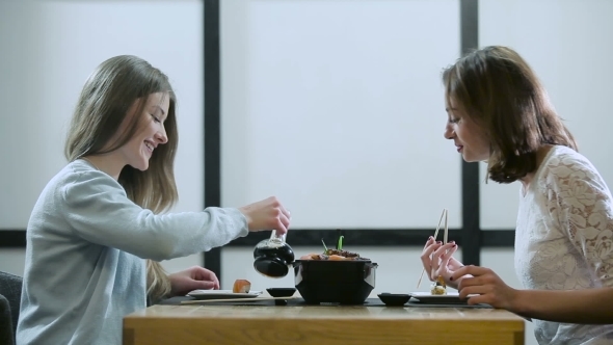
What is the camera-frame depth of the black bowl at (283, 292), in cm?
292.3
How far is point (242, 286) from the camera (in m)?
2.99
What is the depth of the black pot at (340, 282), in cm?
276.1
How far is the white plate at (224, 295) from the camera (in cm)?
287.8
